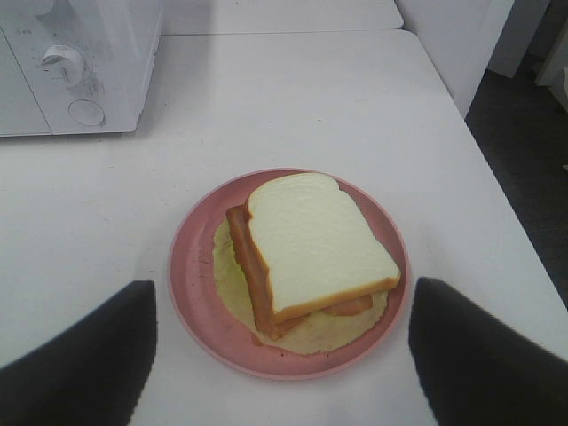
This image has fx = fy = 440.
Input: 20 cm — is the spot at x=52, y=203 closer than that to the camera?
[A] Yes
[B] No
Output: B
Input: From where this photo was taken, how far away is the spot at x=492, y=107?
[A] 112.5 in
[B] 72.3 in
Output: B
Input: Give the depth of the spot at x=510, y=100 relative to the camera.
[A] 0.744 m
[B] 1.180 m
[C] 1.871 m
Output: C
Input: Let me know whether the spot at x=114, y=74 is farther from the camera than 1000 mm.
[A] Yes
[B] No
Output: B
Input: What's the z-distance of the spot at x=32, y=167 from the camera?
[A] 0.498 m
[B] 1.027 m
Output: A
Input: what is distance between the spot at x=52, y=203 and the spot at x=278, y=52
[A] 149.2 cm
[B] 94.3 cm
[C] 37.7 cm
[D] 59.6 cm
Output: C
